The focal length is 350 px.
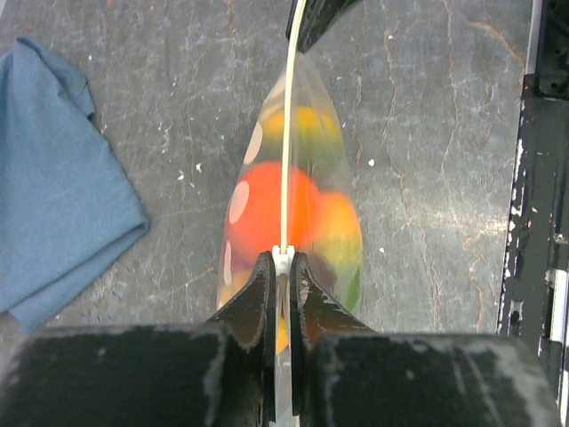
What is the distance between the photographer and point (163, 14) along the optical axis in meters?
0.459

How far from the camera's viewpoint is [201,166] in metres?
0.416

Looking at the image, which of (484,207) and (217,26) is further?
(217,26)

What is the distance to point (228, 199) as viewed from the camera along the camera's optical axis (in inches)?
15.93

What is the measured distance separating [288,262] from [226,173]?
0.299 meters

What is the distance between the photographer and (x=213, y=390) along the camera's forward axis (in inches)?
1.19

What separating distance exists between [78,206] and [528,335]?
0.514 m

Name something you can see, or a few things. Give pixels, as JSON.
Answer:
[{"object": "zipper", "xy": [287, 134]}]

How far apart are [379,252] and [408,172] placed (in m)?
0.094

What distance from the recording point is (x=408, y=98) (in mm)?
396

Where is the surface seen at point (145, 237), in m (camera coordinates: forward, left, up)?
(0.411, 0.172, -0.030)

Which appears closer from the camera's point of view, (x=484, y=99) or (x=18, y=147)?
(x=484, y=99)

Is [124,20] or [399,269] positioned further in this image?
[124,20]

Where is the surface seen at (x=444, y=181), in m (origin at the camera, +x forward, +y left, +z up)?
(0.376, -0.167, 0.034)

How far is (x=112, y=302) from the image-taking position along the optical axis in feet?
1.322

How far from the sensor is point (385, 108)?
39.7 cm

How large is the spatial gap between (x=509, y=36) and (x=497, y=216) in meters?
0.210

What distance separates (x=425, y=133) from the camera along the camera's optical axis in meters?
0.387
